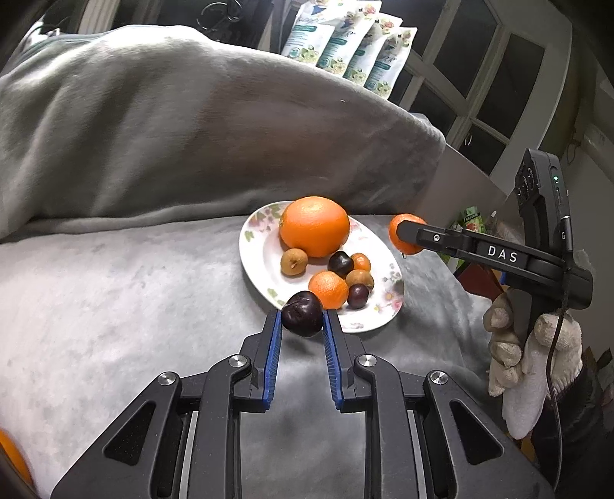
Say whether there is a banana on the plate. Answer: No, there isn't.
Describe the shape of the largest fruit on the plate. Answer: The largest fruit is round, like a slightly flattened ball.
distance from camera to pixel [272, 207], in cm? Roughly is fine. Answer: ~26 cm
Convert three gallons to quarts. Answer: Three gallons is equal to 12 quarts.
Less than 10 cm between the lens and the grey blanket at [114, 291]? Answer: No
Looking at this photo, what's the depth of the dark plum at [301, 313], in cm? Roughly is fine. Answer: ~12 cm
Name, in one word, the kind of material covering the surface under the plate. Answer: Fabric
